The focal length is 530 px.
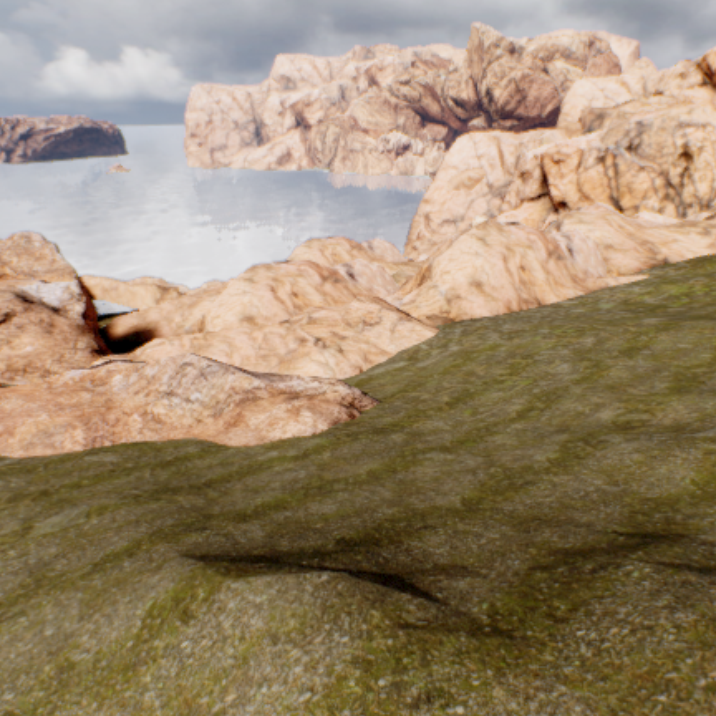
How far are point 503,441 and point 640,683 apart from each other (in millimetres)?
10179

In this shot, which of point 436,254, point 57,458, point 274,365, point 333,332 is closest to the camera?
point 57,458

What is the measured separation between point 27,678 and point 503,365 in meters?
18.5

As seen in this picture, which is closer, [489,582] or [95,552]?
[489,582]

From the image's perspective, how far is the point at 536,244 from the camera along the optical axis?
123ft

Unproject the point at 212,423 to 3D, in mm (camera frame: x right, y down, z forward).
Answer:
(-5271, 2428, 19465)

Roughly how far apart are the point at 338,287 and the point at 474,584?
32919 millimetres

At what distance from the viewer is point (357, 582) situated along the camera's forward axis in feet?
20.0

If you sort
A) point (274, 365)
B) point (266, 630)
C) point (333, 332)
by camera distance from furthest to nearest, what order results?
point (333, 332) > point (274, 365) > point (266, 630)

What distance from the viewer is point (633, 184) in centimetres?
6525

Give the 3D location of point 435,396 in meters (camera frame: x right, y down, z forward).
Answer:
(2.98, 1.53, 20.26)

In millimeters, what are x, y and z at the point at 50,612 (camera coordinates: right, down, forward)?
(-4665, 3883, 8082)

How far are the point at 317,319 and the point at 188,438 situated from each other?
12222 mm

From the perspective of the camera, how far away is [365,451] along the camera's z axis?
49.0ft

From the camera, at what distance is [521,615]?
18.9 ft

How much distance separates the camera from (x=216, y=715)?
16.9 ft

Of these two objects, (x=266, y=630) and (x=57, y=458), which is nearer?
(x=266, y=630)

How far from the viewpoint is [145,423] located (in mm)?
19592

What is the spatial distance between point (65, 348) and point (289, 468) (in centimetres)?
2625

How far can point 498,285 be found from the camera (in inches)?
1362

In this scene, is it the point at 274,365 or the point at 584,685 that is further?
the point at 274,365

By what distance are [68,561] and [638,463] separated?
11.4 metres

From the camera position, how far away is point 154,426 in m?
19.5
